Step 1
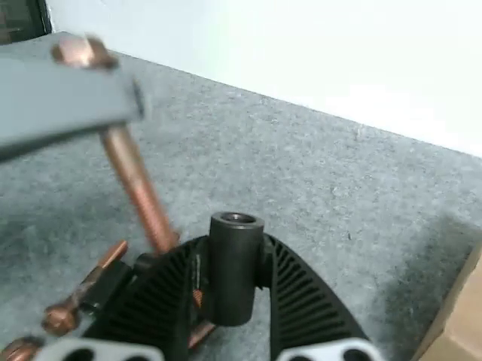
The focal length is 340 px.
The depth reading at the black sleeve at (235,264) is 117 millimeters.
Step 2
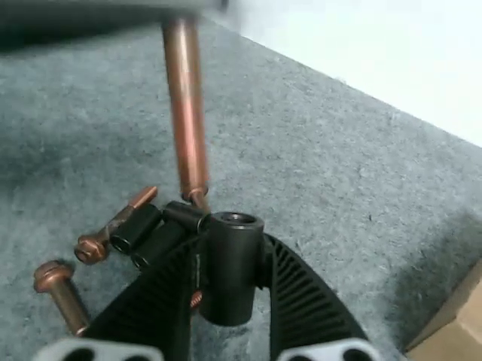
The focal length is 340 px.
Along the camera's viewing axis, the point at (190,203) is 256 millimeters out.
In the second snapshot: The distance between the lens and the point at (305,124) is 368 millimeters.
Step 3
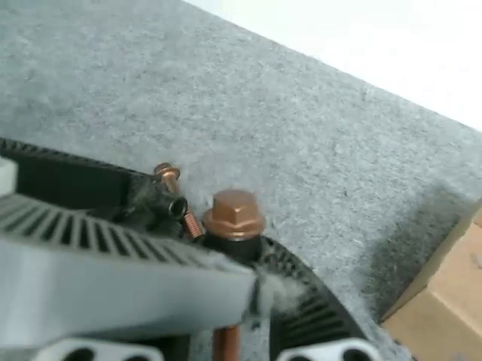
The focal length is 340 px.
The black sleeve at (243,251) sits 106 millimeters from the camera.
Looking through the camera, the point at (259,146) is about 305 millimeters away.
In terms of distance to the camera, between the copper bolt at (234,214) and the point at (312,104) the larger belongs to the point at (312,104).
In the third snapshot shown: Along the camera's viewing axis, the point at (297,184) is 279 millimeters out.
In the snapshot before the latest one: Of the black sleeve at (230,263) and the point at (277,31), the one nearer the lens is the black sleeve at (230,263).
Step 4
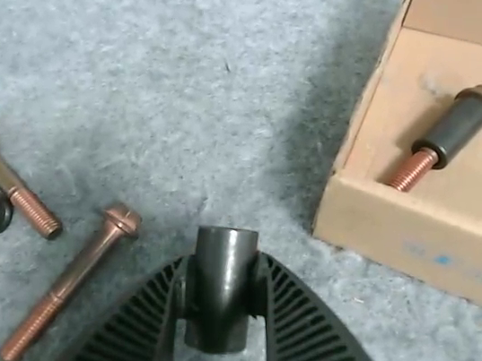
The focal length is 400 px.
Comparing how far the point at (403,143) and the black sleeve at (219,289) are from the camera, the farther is the point at (403,143).
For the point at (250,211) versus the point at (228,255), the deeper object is the point at (250,211).
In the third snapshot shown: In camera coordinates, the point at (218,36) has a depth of 447 millimeters.
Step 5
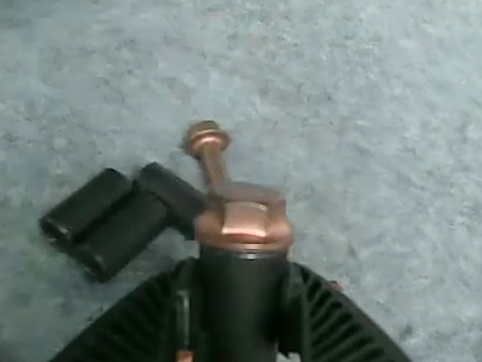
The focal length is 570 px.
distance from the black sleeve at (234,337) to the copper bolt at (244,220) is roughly 25 millimeters
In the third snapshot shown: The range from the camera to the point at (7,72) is 315 millimeters.
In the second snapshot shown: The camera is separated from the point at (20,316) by 182 millimeters.
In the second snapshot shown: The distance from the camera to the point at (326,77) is 459 millimeters.
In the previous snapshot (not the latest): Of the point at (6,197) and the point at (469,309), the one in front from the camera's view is the point at (469,309).
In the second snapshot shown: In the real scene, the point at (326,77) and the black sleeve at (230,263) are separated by 398 millimeters, point to point.
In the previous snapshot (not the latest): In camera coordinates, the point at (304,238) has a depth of 175 millimeters.
